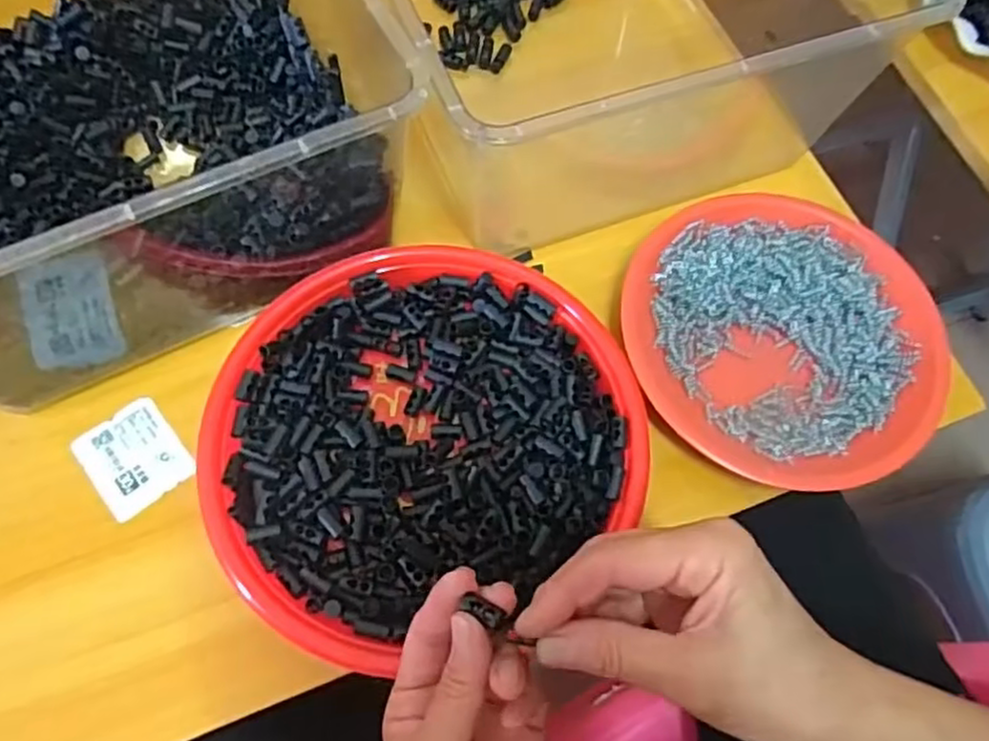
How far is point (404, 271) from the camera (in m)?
0.39
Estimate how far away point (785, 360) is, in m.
0.42
